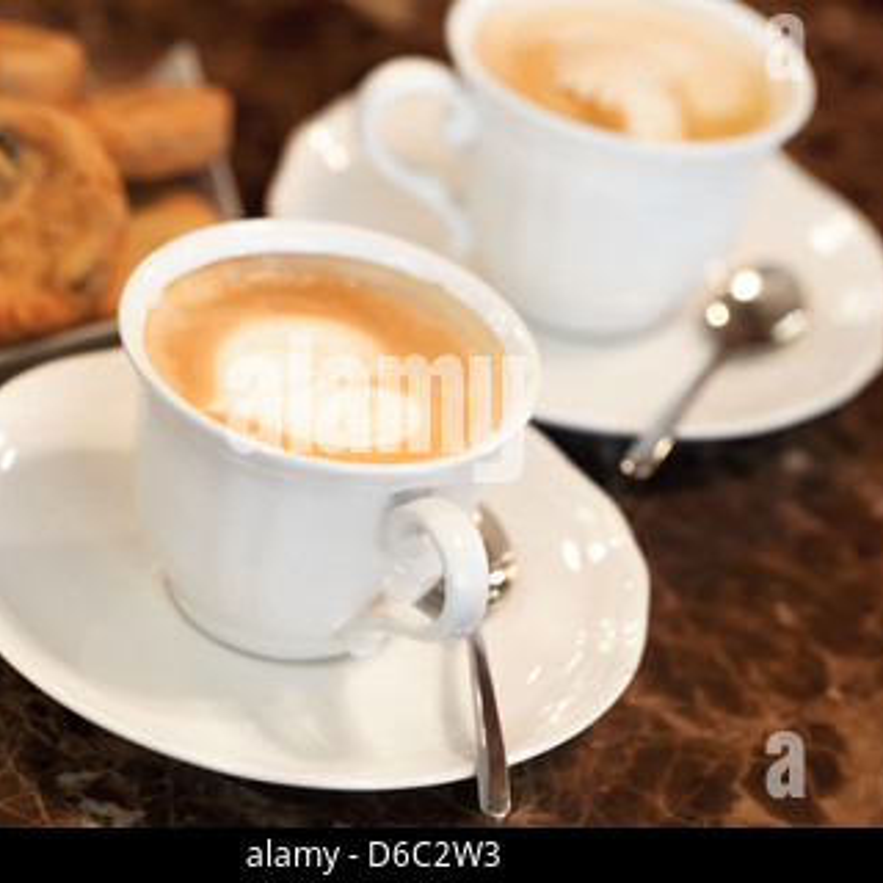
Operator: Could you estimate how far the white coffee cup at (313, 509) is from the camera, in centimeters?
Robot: It's roughly 41.3 cm from the lens.
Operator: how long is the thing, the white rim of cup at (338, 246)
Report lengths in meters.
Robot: Roughly 0.085 m.
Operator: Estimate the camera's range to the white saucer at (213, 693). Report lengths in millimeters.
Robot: 433 mm, roughly.
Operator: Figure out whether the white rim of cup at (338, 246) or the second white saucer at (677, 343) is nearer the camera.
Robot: The white rim of cup, by the look of it.
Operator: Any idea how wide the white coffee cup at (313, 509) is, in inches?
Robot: My estimate is 3.3 in.
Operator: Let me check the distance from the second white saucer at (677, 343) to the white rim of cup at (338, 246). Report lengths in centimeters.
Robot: That's roughly 14.0 cm.
